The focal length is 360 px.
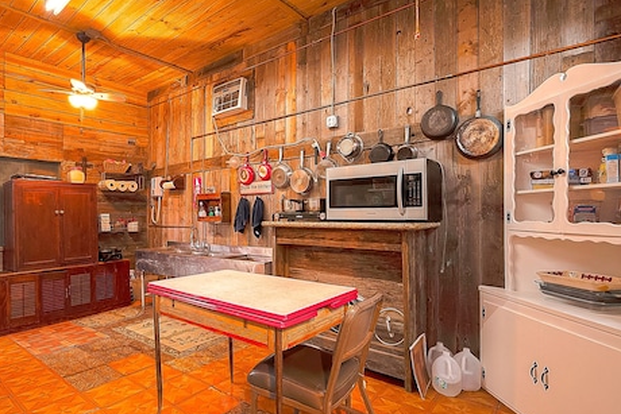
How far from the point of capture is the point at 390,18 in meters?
3.38

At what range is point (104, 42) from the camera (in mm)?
3983

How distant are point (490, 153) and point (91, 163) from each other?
5.10 metres

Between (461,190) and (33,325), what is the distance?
4750 mm

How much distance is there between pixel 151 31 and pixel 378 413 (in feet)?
14.0

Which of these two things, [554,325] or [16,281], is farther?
[16,281]

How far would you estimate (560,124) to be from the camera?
95.9 inches

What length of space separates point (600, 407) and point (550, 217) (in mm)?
1118

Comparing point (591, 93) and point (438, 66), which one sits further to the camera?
point (438, 66)

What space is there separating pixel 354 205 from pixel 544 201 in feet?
4.36

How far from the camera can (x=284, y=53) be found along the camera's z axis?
4.14 metres

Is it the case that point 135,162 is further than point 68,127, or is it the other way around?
point 135,162

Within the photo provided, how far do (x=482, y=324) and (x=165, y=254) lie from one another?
3479 mm

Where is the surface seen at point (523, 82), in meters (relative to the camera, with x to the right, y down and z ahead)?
(1.56, -0.94, 2.87)

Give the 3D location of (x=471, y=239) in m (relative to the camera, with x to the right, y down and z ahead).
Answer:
(1.24, 0.24, 3.07)

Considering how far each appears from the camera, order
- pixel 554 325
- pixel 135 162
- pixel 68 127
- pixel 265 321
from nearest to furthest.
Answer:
pixel 265 321
pixel 554 325
pixel 68 127
pixel 135 162

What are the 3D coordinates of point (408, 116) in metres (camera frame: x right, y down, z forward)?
(0.85, -0.82, 3.32)

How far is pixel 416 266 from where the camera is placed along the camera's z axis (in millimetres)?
2888

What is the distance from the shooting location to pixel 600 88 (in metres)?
2.31

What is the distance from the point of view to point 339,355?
168 cm

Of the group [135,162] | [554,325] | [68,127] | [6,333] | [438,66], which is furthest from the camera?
[135,162]

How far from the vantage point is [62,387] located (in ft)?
8.75

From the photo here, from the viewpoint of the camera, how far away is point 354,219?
10.5 ft
